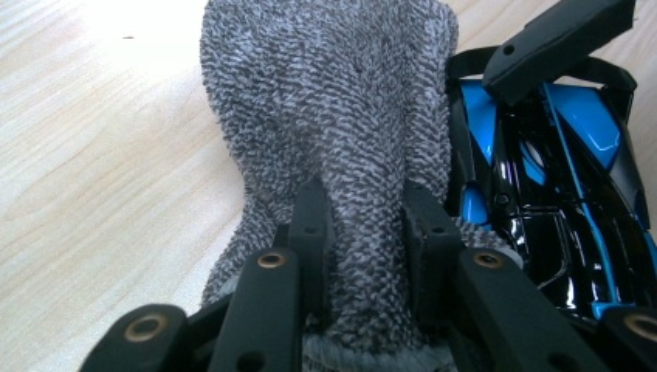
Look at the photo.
When point column 473, row 192 and point column 426, row 298 are compared by camera distance, the farther is point column 473, row 192.
Point column 533, row 78 appears at a camera distance of 10.3 cm.
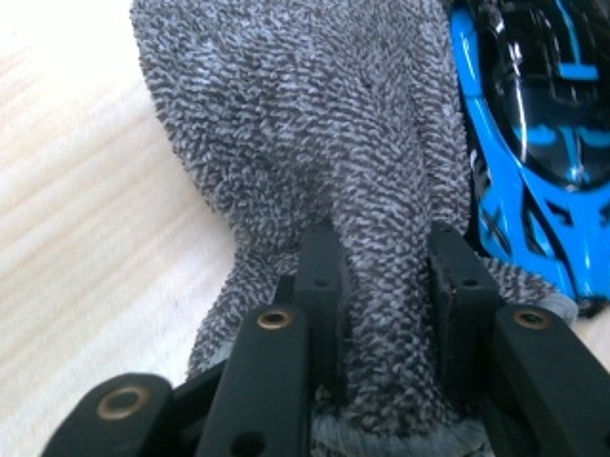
When point column 408, row 48 and point column 294, row 358 are compared by camera distance, the farther is point column 408, row 48.
Point column 437, row 368 appears at a camera distance of 7.6 cm.
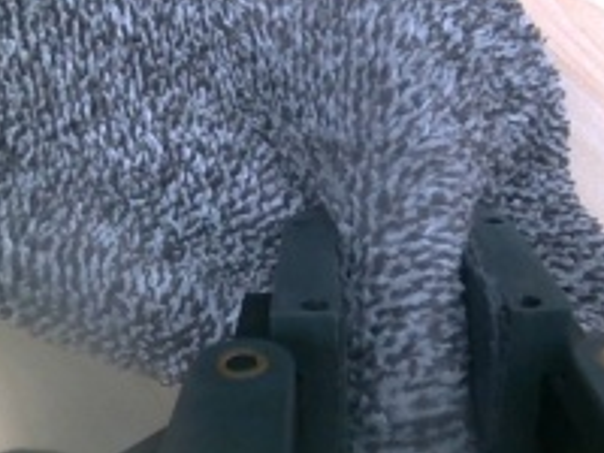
When point column 110, row 306 and point column 43, row 345 are compared by camera distance, the farther is point column 43, row 345.
Point column 89, row 110 appears at a camera distance of 10.1 cm.
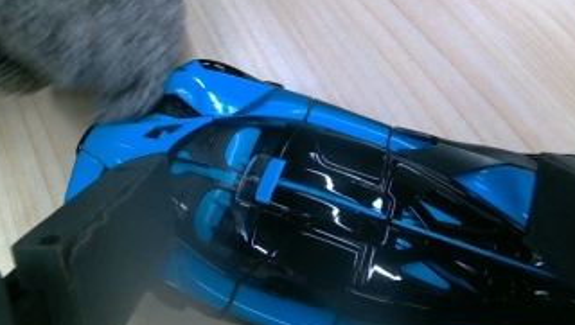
When point column 523, row 297 and point column 530, row 51 are compared by camera distance, the farther is point column 530, row 51.
Point column 281, row 87 appears at a camera distance of 11.8 cm.
